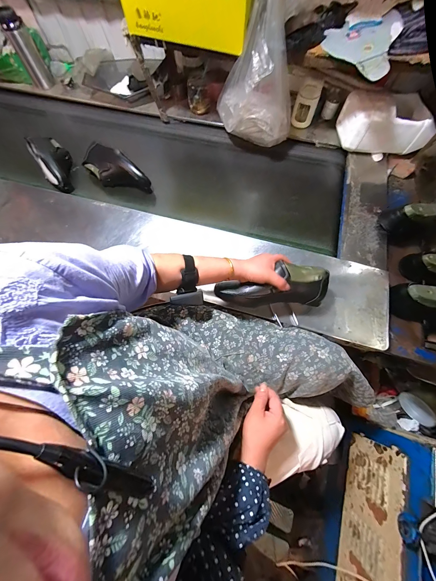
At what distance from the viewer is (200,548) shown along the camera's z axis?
1.142 ft

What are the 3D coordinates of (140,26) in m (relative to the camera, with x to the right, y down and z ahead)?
(-0.216, -0.732, 0.626)

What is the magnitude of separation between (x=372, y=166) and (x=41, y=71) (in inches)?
54.73

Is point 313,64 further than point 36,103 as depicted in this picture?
No

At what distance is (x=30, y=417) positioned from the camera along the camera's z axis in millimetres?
151

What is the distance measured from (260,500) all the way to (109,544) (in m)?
0.32

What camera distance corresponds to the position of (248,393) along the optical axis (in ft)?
1.82

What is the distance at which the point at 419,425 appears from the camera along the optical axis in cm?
86.7

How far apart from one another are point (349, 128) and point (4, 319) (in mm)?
1045

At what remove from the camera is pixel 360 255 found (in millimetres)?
681

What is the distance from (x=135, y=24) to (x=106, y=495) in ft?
3.29

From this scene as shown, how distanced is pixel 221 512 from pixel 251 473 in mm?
68

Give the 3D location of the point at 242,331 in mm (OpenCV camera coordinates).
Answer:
(57, 95, 560)

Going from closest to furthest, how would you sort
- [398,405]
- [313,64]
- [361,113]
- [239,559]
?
1. [239,559]
2. [313,64]
3. [361,113]
4. [398,405]

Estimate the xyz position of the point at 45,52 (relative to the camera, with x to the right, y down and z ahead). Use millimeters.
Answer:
(-788, -1089, 1032)

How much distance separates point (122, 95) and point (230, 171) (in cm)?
57.5

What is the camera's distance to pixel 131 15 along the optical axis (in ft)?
2.09

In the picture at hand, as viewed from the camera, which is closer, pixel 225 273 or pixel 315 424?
pixel 225 273

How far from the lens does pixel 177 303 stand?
506 millimetres

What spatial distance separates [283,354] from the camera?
537 mm

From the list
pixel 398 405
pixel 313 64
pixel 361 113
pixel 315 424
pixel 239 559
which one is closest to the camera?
pixel 239 559

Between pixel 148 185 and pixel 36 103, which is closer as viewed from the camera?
pixel 148 185

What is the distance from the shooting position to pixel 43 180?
82.6 centimetres
